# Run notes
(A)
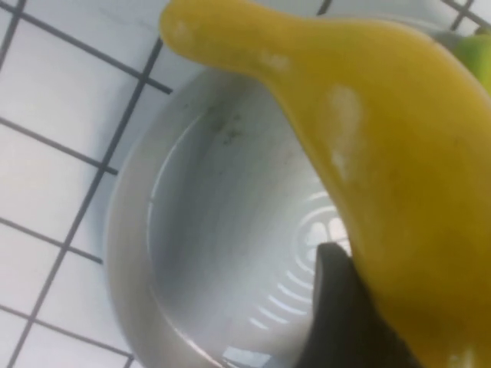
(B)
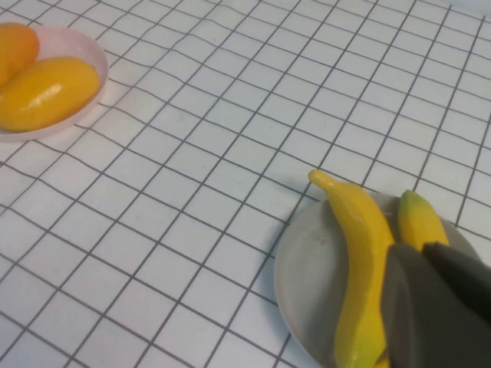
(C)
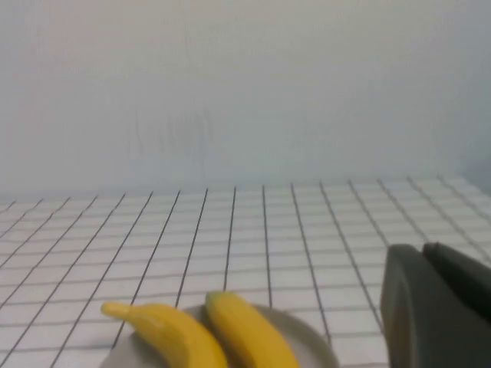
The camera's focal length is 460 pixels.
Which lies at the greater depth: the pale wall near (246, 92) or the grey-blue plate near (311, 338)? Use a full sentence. Of the pale wall near (246, 92) and the grey-blue plate near (311, 338), the one with the larger depth is the pale wall.
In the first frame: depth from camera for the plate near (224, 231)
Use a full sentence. From where the picture was taken, the plate near (224, 231) is about 201 mm away.
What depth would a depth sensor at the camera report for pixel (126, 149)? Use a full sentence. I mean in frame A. Pixel (126, 149) is at a depth of 186 mm.
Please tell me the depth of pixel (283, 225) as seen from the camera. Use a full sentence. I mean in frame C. The range from the camera to pixel (283, 225) is 672 mm.
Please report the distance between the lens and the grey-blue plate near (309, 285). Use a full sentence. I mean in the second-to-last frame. In camera coordinates, the grey-blue plate near (309, 285) has a depth of 415 mm.
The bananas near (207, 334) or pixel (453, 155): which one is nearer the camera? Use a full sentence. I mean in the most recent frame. Of pixel (453, 155) and the bananas near (207, 334), the one nearer the lens is the bananas near (207, 334).
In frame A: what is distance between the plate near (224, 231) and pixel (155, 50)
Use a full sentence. The distance separating the plate near (224, 231) and pixel (155, 50) is roughly 78 mm.
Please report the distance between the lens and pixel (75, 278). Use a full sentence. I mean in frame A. The distance from the camera to pixel (75, 278) comes out to 203 mm.
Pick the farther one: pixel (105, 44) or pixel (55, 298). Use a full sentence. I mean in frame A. Between pixel (105, 44) and pixel (55, 298), the greater distance from the camera belongs to pixel (55, 298).
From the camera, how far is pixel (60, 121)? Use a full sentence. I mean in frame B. The depth of pixel (60, 121) is 495 mm.
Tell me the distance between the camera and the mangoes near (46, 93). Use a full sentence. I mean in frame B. From the look of it, the mangoes near (46, 93) are 469 mm from the camera.
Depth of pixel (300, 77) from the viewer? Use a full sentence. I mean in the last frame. From the lens, pixel (300, 77) is about 741 mm away.
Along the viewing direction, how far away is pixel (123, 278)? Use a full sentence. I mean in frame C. Pixel (123, 278) sits 552 mm from the camera.
